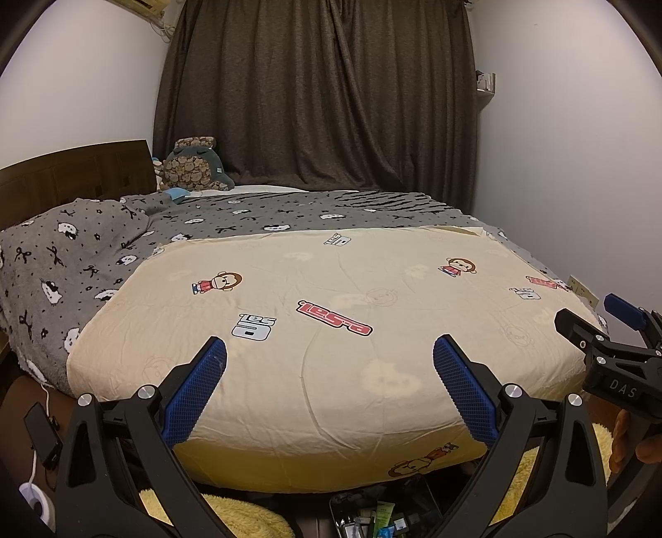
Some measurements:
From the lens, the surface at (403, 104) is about 157 centimetres away.
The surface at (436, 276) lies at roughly 56 centimetres from the camera.
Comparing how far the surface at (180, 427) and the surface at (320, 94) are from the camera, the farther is the surface at (320, 94).
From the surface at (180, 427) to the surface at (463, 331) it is 43 centimetres.
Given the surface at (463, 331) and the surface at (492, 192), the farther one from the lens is the surface at (492, 192).
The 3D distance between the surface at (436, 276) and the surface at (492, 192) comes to 167 centimetres.
